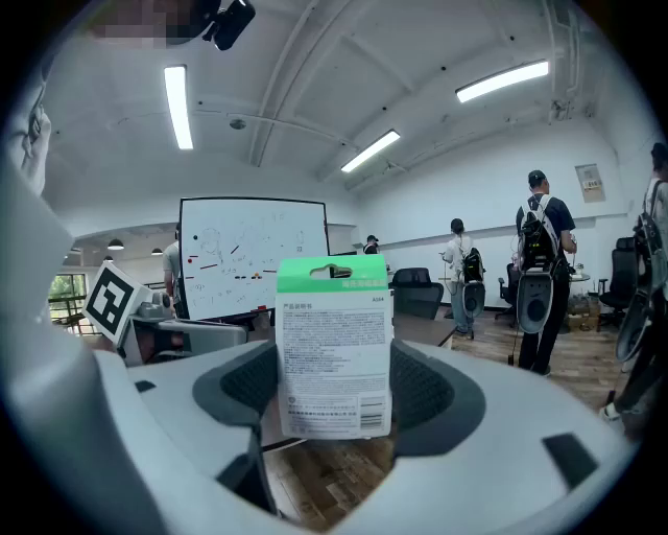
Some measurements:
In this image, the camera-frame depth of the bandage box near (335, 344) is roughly 8.4 cm.
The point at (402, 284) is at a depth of 132.6 cm.
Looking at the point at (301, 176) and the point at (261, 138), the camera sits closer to the point at (261, 138).
